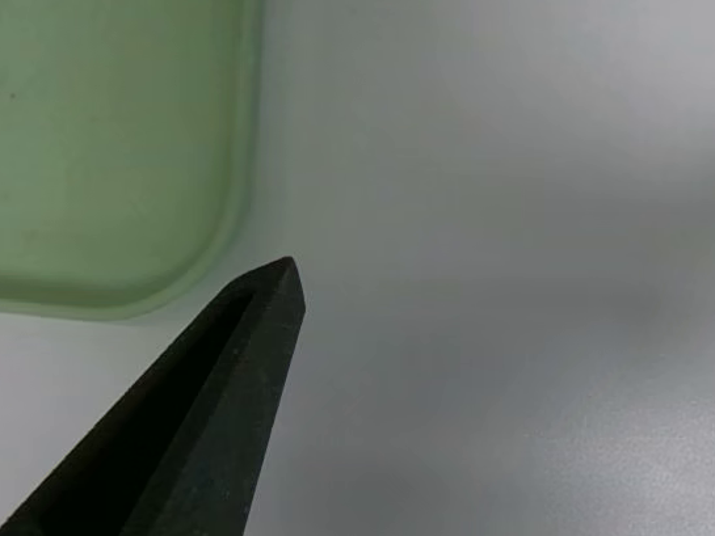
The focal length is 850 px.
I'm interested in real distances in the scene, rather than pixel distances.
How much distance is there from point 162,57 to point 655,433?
14.8 cm

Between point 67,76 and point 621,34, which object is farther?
point 67,76

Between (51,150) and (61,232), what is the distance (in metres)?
0.020

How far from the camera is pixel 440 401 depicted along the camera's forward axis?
0.681ft

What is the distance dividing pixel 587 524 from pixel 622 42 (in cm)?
11.7

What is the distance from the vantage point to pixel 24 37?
226mm

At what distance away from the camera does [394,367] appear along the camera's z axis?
0.210 m

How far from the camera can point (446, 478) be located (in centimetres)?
20.8

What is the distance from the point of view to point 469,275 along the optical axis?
0.205 meters

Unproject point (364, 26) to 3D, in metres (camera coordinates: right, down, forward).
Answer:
(0.003, -0.057, 0.209)

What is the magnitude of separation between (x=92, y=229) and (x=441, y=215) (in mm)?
84

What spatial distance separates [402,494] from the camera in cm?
21.1

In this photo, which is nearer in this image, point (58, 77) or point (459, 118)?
point (459, 118)

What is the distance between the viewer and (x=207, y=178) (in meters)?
0.217

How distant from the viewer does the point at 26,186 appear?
0.228 m

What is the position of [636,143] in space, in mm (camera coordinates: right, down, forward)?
(66, -30, 194)

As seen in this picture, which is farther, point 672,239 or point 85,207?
point 85,207

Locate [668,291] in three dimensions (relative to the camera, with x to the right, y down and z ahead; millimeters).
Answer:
(74, 5, 193)

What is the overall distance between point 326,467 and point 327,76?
95 mm

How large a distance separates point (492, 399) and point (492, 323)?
0.061ft

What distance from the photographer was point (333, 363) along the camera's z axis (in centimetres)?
21.4
